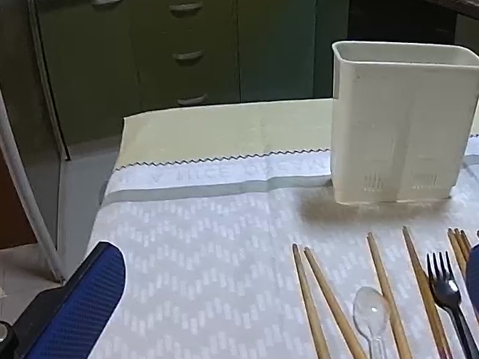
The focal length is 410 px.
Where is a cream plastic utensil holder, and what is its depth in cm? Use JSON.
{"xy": [404, 106], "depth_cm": 37.0}
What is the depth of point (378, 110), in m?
0.371
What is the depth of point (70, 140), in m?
1.737
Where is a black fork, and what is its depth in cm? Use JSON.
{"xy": [441, 278], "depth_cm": 33.1}
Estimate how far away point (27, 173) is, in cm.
106.3
